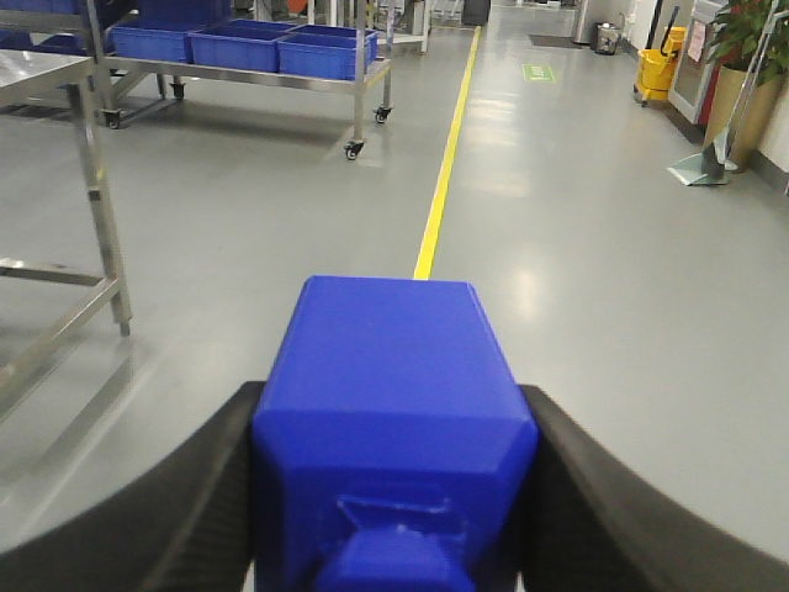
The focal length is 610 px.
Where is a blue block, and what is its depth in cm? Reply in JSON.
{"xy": [396, 428], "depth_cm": 10.0}
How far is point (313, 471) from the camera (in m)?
0.093
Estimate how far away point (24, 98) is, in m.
1.227
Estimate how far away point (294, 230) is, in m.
2.461
